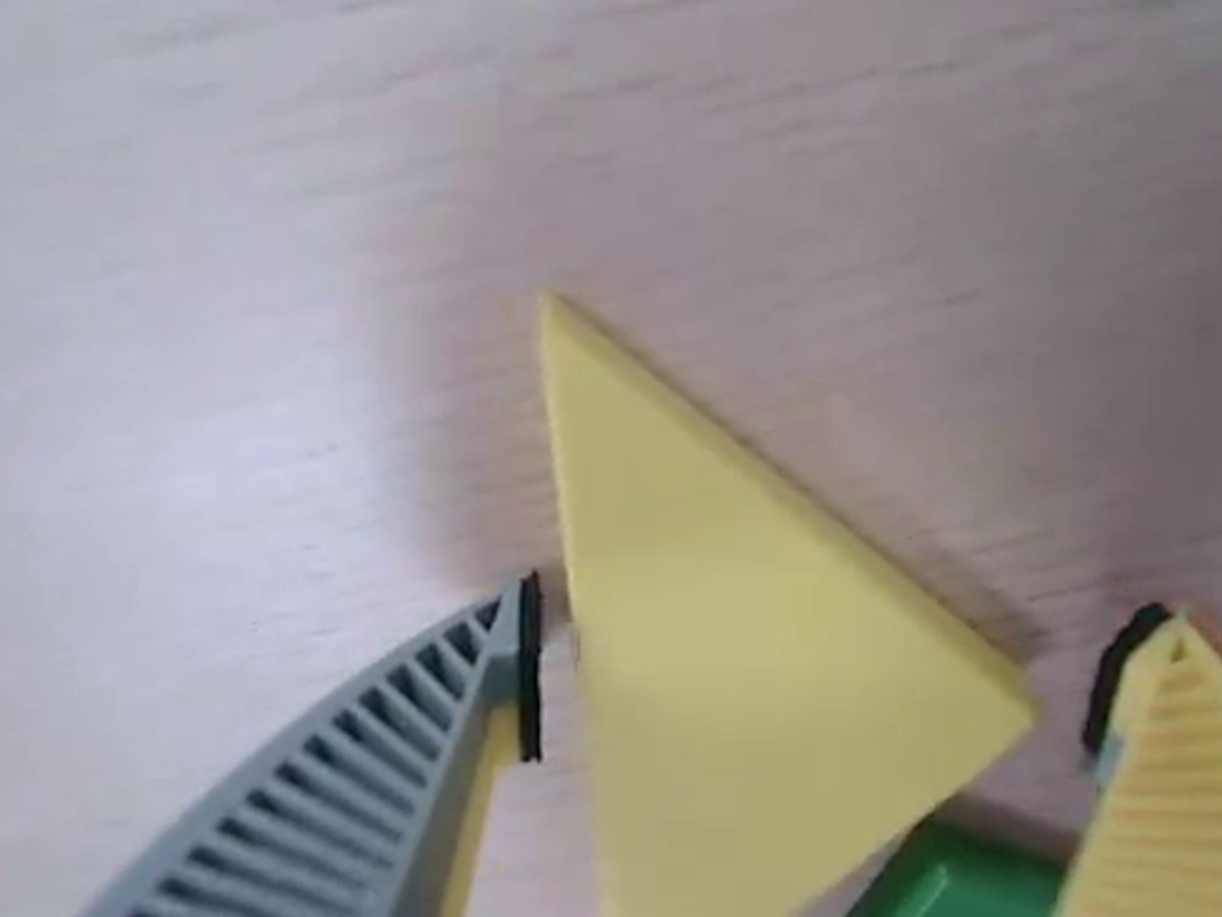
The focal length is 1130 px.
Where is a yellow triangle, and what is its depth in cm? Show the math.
Pixel: (785, 700)
Endpoints: (581, 669), (966, 627)
Apparent size = sqrt((966 - 581)^2 + (669 - 627)^2) = 387 px
Physical size ≈ 4.1 cm
Depth = focal length * physical size / apparent size = 1130 * 4.1 / 387 = 12.0 cm
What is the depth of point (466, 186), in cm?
9.9
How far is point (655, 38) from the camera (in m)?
0.092
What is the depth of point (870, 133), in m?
0.096
